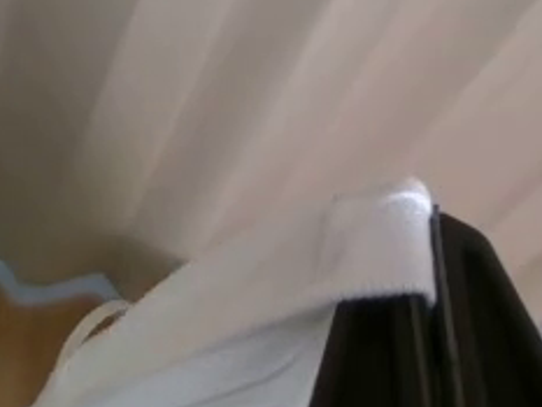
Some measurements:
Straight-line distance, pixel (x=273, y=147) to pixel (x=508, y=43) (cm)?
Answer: 29.8 centimeters.
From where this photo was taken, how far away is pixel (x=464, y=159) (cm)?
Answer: 94.0 centimeters.
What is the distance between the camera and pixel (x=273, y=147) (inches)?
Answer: 36.2 inches.
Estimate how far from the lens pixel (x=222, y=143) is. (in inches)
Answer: 36.8 inches.
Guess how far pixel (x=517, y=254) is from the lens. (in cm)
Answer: 111.4 centimeters.
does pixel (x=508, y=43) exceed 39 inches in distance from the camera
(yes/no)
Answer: No.
